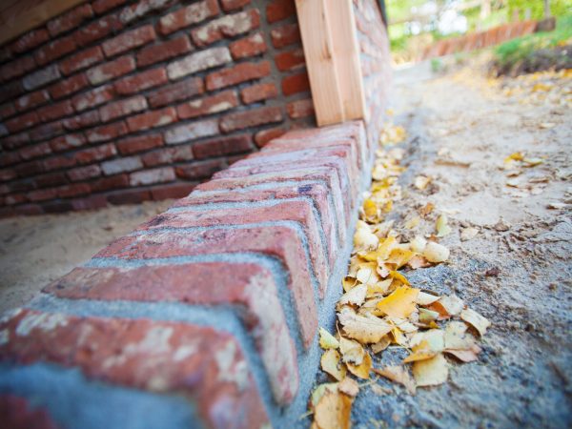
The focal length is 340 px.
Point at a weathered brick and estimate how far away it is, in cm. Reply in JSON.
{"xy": [226, 27], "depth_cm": 85.4}
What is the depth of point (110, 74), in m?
1.01
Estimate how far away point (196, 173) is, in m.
1.06
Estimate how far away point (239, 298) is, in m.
0.33
